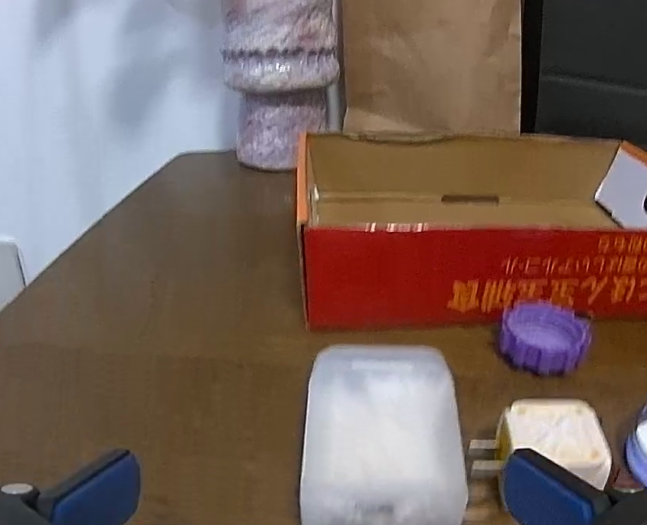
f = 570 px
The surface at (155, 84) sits 743 mm from the camera.
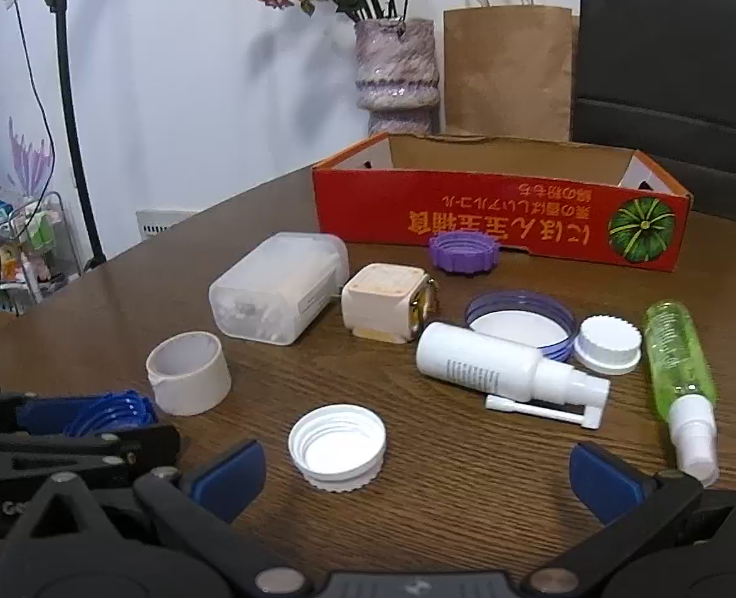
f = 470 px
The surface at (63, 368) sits 287 mm from the camera.
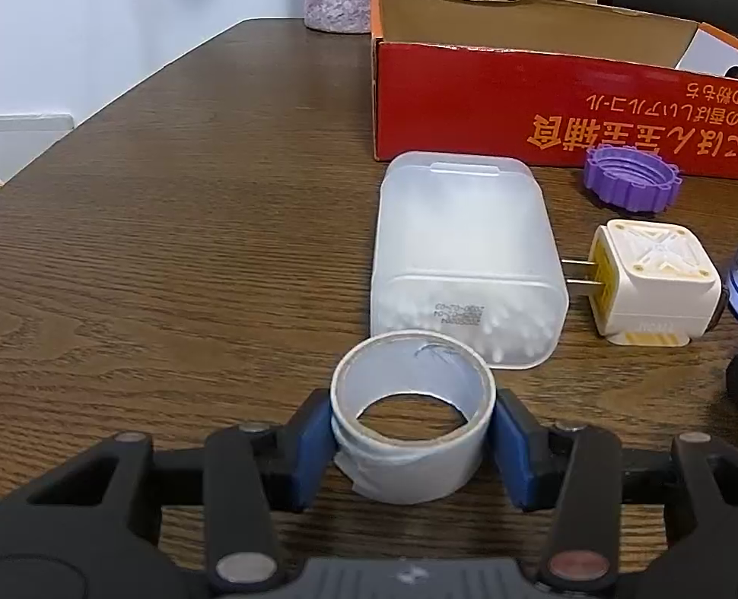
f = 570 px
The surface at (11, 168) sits 906 mm from the camera.
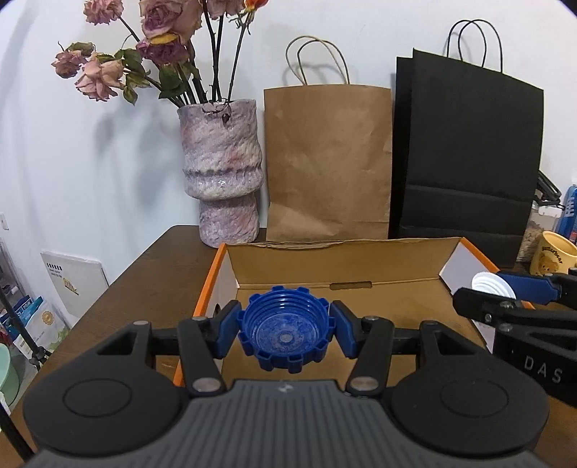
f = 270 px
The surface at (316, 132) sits 393 mm from the camera.
